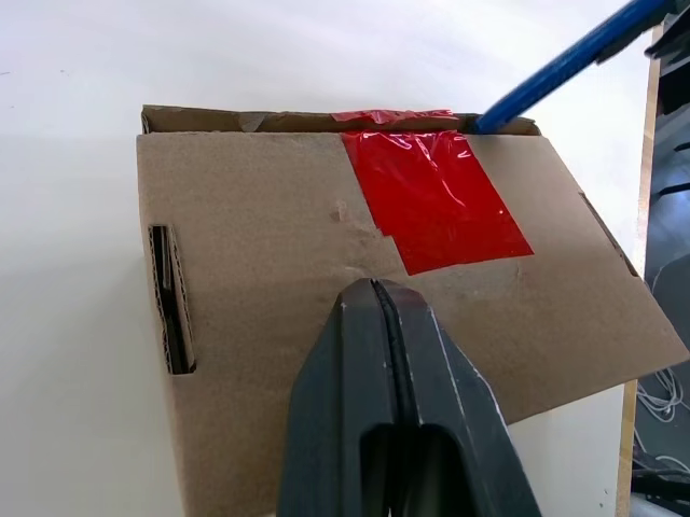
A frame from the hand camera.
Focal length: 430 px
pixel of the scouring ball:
no scouring ball in this image
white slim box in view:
false
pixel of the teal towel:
not in view
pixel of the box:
(259, 291)
